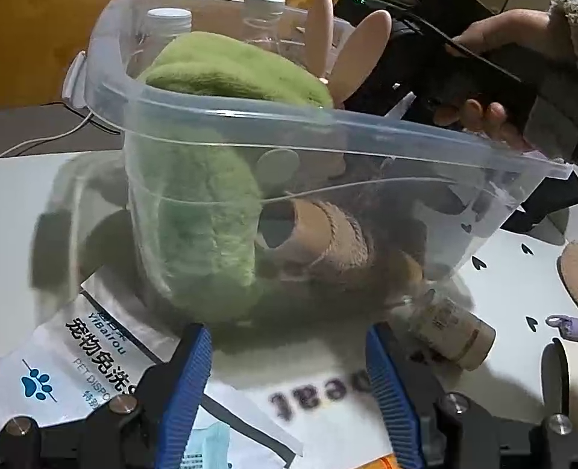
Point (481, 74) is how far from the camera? 194 millimetres.
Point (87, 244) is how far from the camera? 311 millimetres.
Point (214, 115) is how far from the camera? 121 millimetres.
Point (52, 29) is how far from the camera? 679 millimetres.
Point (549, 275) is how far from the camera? 503 millimetres.
